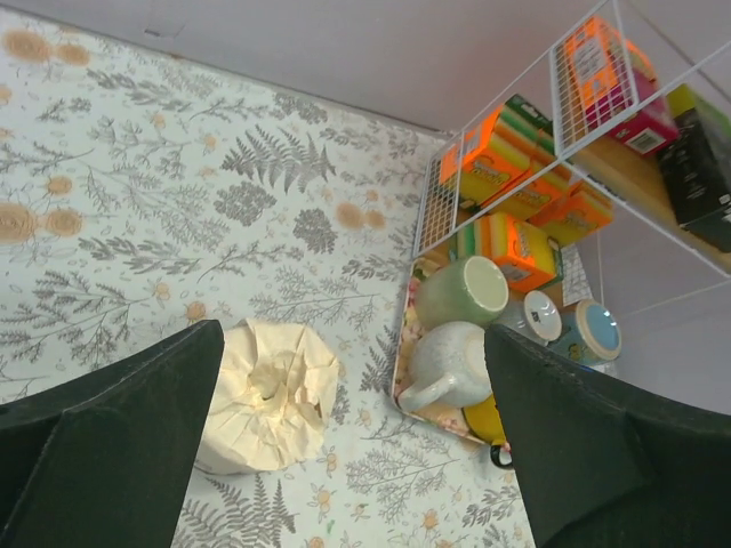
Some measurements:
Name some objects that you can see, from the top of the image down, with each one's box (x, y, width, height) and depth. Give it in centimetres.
- white wire shelf rack: [413, 0, 318, 277], 44.1 cm
- orange tea box: [563, 16, 115, 139], 47.1 cm
- black box: [657, 86, 74, 166], 48.6 cm
- orange tea box: [529, 183, 83, 62], 69.7 cm
- orange tea box: [449, 212, 113, 81], 61.4 cm
- pale green mug: [415, 256, 94, 74], 51.8 cm
- white ceramic mug: [495, 290, 67, 56], 55.7 cm
- crumpled cream paper bag: [196, 320, 143, 154], 33.6 cm
- white ceramic mug: [397, 322, 95, 90], 47.4 cm

